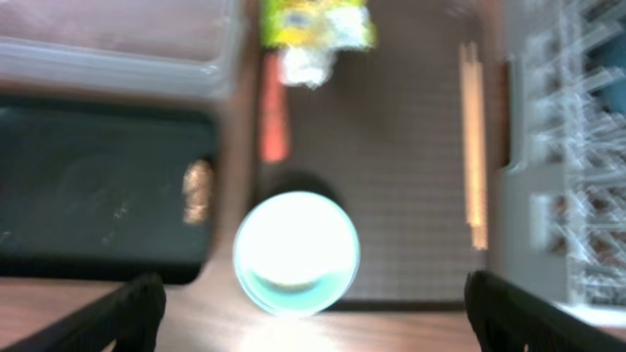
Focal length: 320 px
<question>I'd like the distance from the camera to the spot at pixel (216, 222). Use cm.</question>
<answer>36.1 centimetres from the camera.</answer>
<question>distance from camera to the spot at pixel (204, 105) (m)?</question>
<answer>0.378 metres, roughly.</answer>
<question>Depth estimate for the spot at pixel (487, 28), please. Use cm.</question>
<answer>Roughly 43.0 centimetres.</answer>
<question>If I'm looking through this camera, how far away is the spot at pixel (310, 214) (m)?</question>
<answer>0.346 metres.</answer>
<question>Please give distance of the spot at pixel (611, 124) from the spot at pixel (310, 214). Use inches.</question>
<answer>Roughly 16.3 inches in a straight line.</answer>
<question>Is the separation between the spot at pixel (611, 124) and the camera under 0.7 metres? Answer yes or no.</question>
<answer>yes</answer>
